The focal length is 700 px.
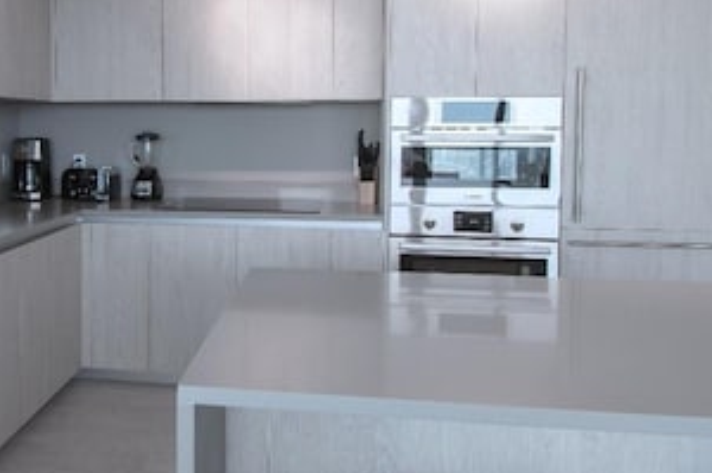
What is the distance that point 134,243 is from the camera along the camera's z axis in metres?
3.33

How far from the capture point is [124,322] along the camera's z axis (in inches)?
134

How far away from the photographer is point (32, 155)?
363cm

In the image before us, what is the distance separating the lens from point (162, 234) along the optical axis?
10.9ft

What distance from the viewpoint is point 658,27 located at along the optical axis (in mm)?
3298

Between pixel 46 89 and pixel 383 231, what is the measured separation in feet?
6.30

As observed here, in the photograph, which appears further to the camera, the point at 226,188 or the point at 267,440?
the point at 226,188

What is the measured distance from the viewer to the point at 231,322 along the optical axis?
1558 millimetres

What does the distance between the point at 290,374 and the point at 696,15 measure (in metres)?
2.85

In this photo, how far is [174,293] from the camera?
11.0ft

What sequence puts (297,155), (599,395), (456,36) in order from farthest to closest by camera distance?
(297,155), (456,36), (599,395)

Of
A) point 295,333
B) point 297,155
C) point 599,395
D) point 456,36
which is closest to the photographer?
point 599,395

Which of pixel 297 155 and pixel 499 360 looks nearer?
pixel 499 360

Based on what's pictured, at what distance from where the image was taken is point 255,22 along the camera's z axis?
3508 mm

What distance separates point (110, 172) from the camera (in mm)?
3826

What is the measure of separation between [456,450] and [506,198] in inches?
78.2

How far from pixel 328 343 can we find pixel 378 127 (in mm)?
2560

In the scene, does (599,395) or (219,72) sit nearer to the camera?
(599,395)

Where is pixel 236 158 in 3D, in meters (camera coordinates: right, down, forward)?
(-0.69, -0.45, 3.90)

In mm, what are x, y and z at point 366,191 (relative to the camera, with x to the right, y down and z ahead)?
(35, -249, 3797)

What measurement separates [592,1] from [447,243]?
125 cm

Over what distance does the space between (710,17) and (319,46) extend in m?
1.72

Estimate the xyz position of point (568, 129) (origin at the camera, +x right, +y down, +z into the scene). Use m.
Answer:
(0.92, -0.50, 3.35)
